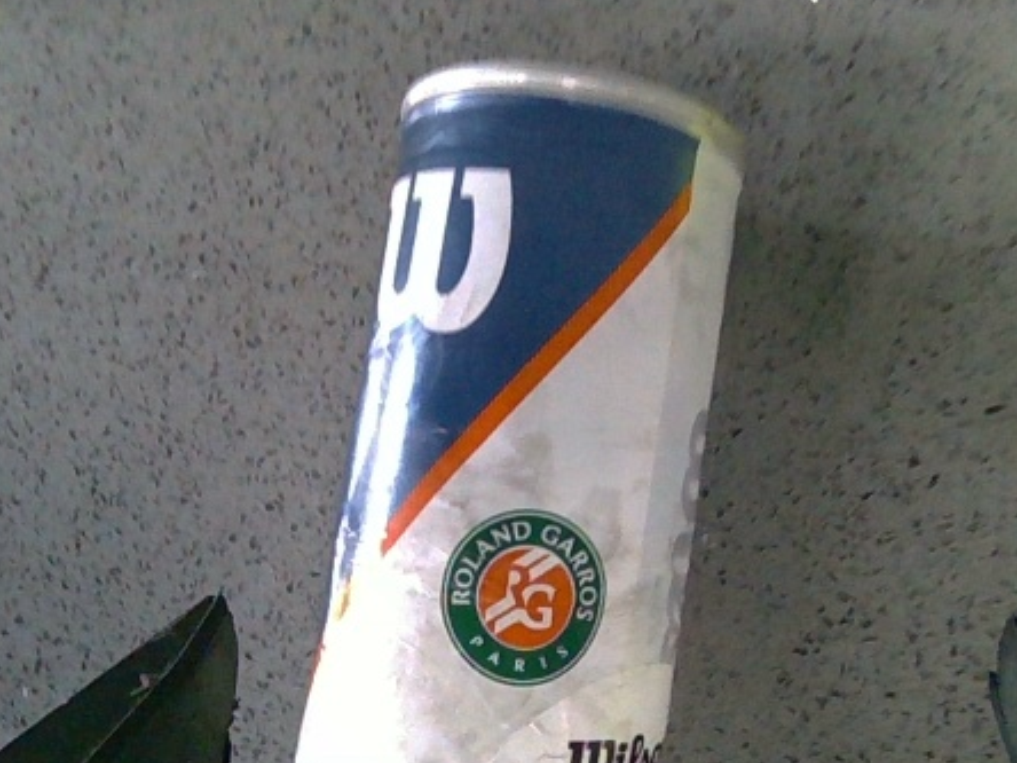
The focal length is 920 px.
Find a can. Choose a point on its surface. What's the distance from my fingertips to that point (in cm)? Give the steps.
Where the fingertips would meet: pixel (597, 628), depth ≈ 10.0 cm
Can: pixel (486, 722), depth ≈ 15.8 cm
Ahead = object depth − fingertip depth = 15.8 − 10.0 = 5.8 cm
Right of the fingertips ≈ -1.5 cm
Down from the fingertips ≈ 2.9 cm
Straight-line distance = √(ahead² + right² + down²) = √(5.8² + (-1.5)² + 2.9²) = 6.7 cm
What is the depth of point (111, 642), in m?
0.256
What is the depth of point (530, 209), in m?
0.160
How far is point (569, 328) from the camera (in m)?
0.160
